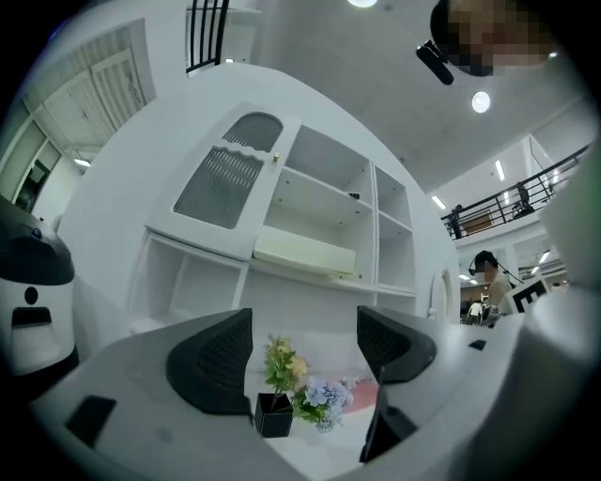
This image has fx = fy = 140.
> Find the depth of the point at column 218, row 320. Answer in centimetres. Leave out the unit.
6.1
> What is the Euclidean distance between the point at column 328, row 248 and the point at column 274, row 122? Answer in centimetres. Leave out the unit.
53.8
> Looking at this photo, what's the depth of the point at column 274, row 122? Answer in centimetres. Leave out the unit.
46.6
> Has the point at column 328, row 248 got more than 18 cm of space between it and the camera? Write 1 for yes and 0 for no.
1
